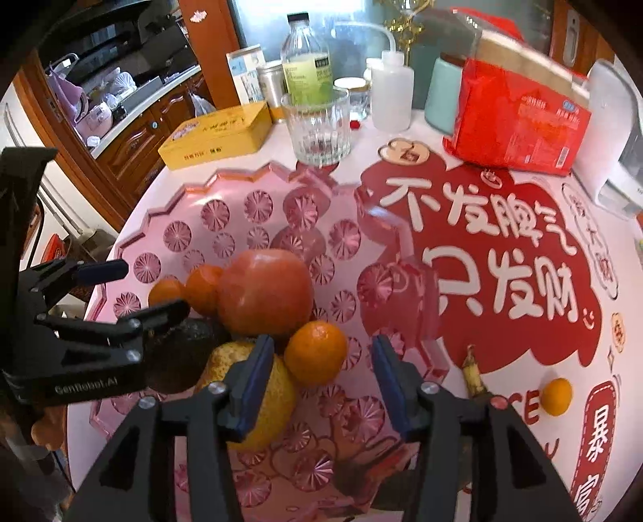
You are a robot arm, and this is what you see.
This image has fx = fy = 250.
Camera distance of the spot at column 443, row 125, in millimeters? I'd say 298mm.
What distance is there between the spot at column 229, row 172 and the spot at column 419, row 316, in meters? About 0.193m, straight-line.
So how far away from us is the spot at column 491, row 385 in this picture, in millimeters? It's roughly 152mm from the lens.
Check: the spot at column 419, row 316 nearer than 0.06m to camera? No
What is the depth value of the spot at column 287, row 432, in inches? Roughly 5.3in.
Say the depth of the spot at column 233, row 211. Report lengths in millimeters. Approximately 209mm.
